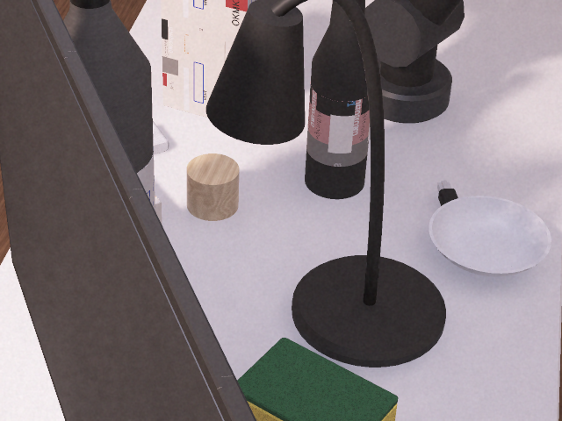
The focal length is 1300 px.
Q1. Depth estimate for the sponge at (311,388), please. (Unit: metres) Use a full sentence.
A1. The distance from the camera to the sponge at (311,388) is 1.029 metres.

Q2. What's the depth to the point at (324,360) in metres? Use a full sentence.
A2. The estimated depth of the point at (324,360) from the camera is 1.055 metres.

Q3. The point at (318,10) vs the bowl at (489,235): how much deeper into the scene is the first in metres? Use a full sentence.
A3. Subtracting the depth of the bowl at (489,235) from that of the point at (318,10) gives 0.330 metres.

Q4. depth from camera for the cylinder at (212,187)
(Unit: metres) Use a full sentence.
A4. The cylinder at (212,187) lies at roughly 1.212 metres from the camera.

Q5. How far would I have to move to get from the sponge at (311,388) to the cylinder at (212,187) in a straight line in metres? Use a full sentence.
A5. Measured in 3D, the distance from the sponge at (311,388) to the cylinder at (212,187) is 0.260 metres.

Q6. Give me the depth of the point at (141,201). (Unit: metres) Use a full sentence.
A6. The point at (141,201) appears at a camera distance of 0.535 metres.

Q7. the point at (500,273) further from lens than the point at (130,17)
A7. Nope

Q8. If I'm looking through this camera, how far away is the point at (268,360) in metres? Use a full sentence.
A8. The point at (268,360) has a depth from the camera of 1.052 metres.

